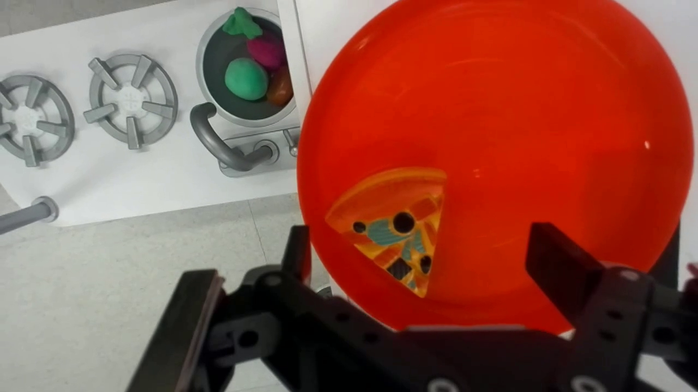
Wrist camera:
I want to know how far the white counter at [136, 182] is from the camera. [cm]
63.1 cm.

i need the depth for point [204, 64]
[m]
0.587 m.

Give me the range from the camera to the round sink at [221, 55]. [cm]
59.5 cm.

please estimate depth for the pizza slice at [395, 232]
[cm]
20.9 cm.

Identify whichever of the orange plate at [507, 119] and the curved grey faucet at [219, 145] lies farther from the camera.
The curved grey faucet.

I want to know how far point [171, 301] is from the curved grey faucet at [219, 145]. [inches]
14.4 in.

